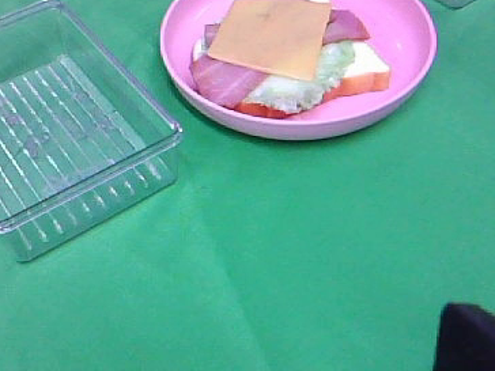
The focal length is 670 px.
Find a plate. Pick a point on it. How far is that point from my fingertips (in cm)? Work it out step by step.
Where the fingertips would meet: pixel (208, 354), depth ≈ 12.1 cm
Plate: pixel (397, 21), depth ≈ 54.5 cm
Ahead = object depth - fingertip depth = 54.5 - 12.1 = 42.4 cm
Right of the fingertips ≈ 15.3 cm
Down from the fingertips ≈ -15.9 cm
Distance = sqrt(ahead^2 + right^2 + down^2) = sqrt(42.4^2 + 15.3^2 + (-15.9)^2) = 47.8 cm
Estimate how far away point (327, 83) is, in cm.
48.9
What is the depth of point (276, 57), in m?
0.495
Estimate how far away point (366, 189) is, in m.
0.455
